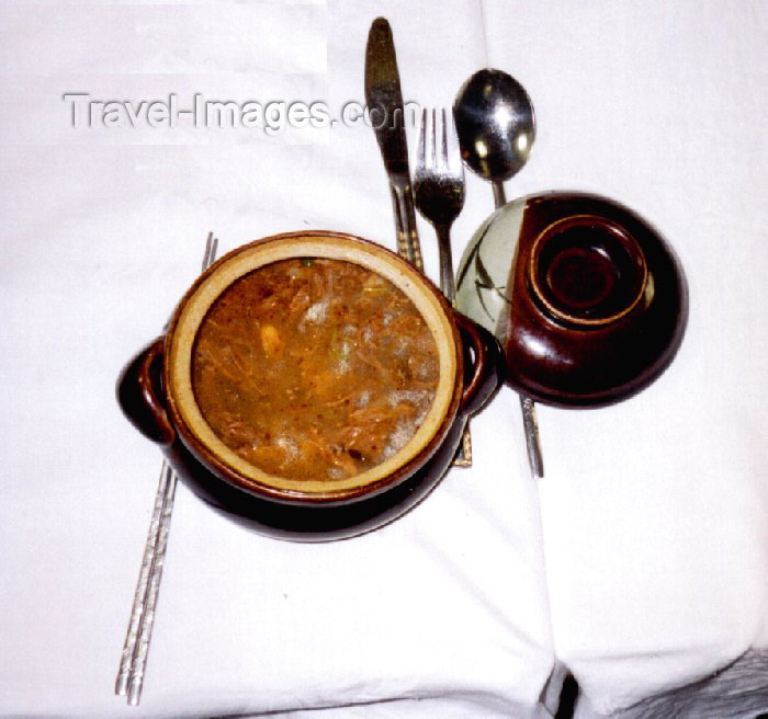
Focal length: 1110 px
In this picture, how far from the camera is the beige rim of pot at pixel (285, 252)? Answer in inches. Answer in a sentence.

The distance between the lens and the beige rim of pot at pixel (285, 252) is 19.1 inches.

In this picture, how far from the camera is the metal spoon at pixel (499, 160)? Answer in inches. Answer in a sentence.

The distance between the lens and the metal spoon at pixel (499, 160) is 23.0 inches.

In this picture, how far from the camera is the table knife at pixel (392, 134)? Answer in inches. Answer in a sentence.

The distance between the lens and the table knife at pixel (392, 134) is 22.7 inches.

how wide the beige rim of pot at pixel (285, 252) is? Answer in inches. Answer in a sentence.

The breadth of the beige rim of pot at pixel (285, 252) is about 4.8 inches.

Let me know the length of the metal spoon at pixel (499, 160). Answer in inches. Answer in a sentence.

At full length, the metal spoon at pixel (499, 160) measures close to 8.5 inches.

